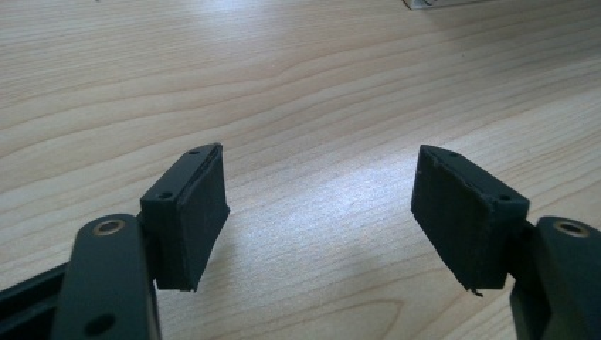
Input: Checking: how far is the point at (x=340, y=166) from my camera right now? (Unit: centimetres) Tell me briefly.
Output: The point at (x=340, y=166) sits 14.2 centimetres from the camera.
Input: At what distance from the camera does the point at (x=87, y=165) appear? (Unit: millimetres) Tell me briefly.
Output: The distance from the camera to the point at (x=87, y=165) is 128 millimetres.
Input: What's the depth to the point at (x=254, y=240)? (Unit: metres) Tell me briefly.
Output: The depth of the point at (x=254, y=240) is 0.121 metres.
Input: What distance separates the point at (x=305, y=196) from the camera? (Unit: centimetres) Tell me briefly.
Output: From the viewpoint of this photo, the point at (x=305, y=196) is 13.3 centimetres away.
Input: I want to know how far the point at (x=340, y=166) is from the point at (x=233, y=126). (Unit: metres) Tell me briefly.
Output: The estimated distance from the point at (x=233, y=126) to the point at (x=340, y=166) is 0.054 metres.
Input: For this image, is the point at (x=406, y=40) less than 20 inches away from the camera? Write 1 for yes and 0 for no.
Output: 1
